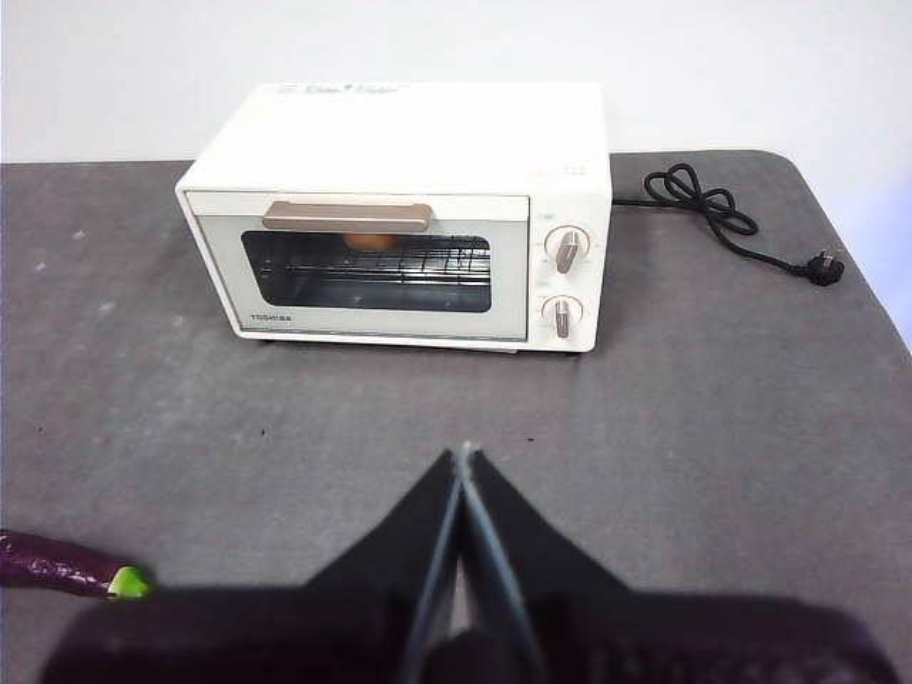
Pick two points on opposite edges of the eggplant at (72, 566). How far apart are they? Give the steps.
Real size ≈ 3.4 cm
Endpoints: (70, 592), (75, 544)
Size in pixels = √((75 − 70)² + (592 − 544)²) = 48 px
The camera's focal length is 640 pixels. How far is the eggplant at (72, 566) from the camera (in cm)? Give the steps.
Distance from the camera = focal length × real size ÷ size in pixels = 640 × 3.4 ÷ 48 = 45.3 cm
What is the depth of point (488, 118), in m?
0.59
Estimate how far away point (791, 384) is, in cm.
62.0
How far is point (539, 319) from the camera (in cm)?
59.9
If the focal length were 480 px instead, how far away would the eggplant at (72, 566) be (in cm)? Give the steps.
Distance from the camera = focal length × real size ÷ size in pixels = 480 × 3.4 ÷ 48 = 34.0 cm
